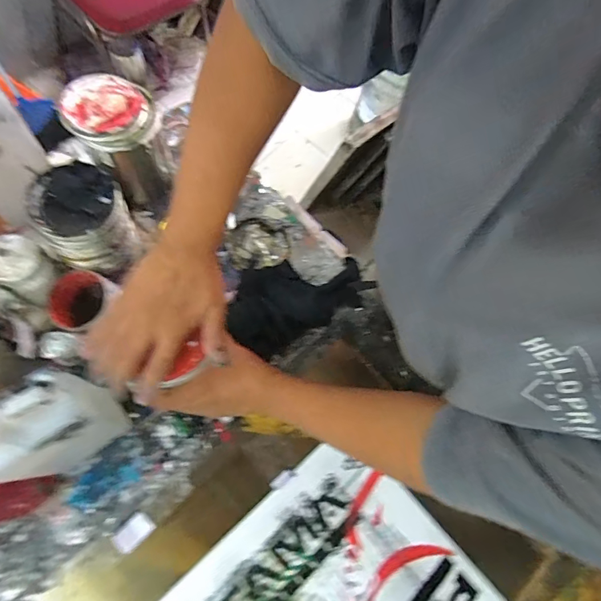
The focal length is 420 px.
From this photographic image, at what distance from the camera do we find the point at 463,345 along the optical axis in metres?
0.29

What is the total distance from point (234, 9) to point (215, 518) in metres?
0.55

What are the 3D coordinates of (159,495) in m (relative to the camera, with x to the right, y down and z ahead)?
(-0.182, 0.252, 0.540)

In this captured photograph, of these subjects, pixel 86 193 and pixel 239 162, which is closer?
pixel 239 162

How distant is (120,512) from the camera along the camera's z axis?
52.7 cm

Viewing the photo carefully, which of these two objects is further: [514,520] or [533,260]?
[514,520]

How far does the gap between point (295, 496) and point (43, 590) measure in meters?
0.31

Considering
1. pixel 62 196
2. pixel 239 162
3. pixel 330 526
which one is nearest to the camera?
pixel 239 162

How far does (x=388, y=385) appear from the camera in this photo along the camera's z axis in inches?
24.33

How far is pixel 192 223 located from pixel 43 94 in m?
1.89

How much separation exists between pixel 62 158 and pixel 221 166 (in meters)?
1.56

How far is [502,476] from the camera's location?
0.962ft

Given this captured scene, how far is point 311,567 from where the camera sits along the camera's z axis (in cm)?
53.2

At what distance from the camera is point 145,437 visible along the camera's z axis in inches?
22.02

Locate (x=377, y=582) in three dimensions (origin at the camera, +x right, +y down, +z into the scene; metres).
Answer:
(0.098, 0.359, 0.532)

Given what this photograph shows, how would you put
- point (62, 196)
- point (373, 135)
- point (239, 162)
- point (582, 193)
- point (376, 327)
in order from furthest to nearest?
1. point (373, 135)
2. point (376, 327)
3. point (62, 196)
4. point (239, 162)
5. point (582, 193)

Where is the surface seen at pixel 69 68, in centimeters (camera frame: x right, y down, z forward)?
(-100.8, -101.0, 182.2)

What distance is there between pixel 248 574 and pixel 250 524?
5.6 cm

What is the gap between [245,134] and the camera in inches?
15.23

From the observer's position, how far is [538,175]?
0.23 metres

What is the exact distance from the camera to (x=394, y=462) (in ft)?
1.22

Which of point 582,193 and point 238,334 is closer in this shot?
point 582,193

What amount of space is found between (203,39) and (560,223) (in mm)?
2123
